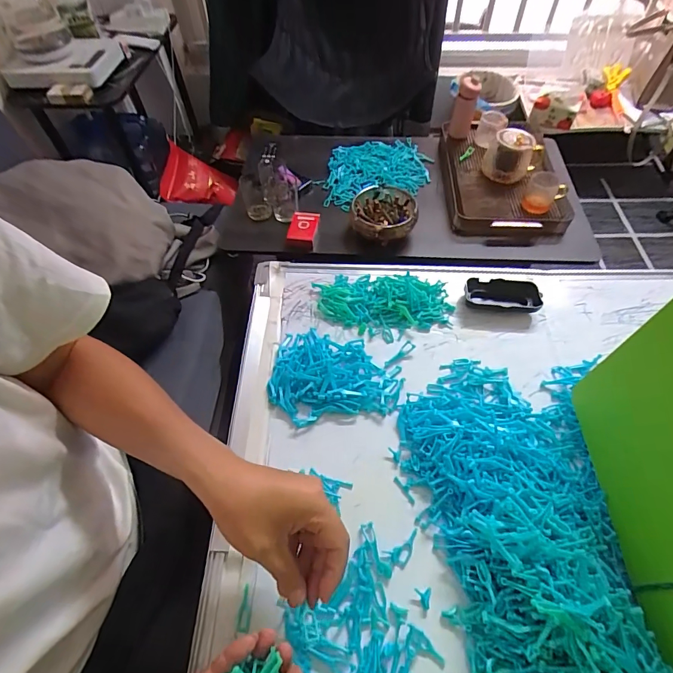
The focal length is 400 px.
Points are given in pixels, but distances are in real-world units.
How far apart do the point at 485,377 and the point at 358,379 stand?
0.554 ft

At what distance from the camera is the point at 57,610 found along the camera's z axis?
346 mm

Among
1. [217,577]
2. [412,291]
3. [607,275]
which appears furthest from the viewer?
[607,275]

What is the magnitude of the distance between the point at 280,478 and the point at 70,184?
2.826 ft

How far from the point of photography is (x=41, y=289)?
0.33 metres

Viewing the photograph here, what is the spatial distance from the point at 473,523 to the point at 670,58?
62.87 inches

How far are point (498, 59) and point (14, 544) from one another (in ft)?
6.64

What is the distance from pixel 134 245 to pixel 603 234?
59.26 inches

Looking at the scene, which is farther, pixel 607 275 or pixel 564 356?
pixel 607 275

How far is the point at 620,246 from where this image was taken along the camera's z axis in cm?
134.5

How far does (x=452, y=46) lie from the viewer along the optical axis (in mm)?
1607

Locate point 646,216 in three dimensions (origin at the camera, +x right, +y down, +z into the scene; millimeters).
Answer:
(1133, -440, 1470)

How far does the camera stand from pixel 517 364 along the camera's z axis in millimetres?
548

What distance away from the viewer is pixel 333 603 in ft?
1.30

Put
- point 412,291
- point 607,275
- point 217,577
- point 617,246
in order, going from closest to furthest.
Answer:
point 217,577 < point 412,291 < point 607,275 < point 617,246

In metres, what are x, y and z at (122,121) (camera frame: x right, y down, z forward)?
(-0.660, -0.664, 1.242)

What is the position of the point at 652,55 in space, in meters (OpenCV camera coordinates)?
(1.078, -0.957, 1.371)

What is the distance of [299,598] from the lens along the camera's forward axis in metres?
0.33

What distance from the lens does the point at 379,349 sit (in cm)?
57.0

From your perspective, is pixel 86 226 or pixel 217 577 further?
pixel 86 226

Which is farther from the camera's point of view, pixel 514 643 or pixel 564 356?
pixel 564 356

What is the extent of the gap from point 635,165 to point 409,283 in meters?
1.51

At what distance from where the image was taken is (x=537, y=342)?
572 mm
